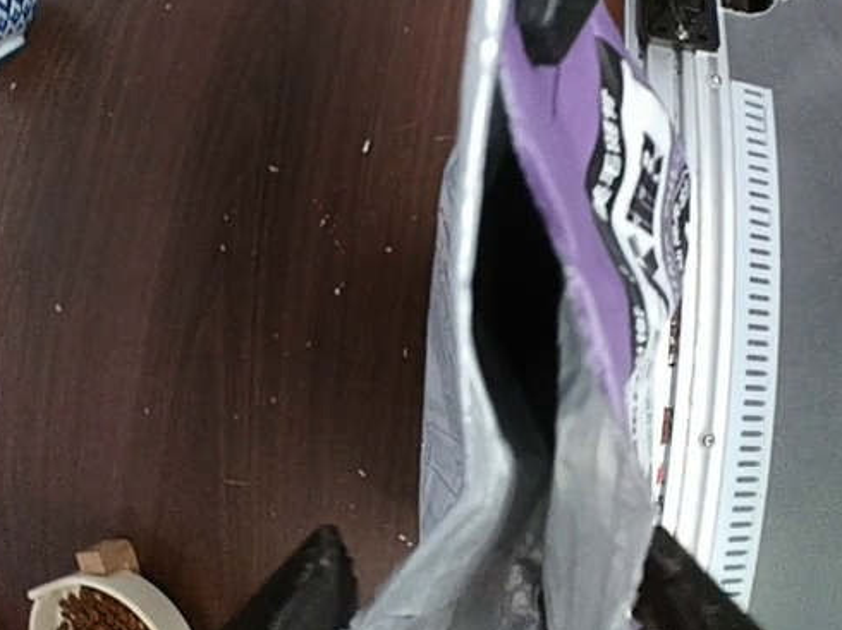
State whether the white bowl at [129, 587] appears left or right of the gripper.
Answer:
Left.
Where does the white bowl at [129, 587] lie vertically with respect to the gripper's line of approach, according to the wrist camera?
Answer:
Down: 234mm.
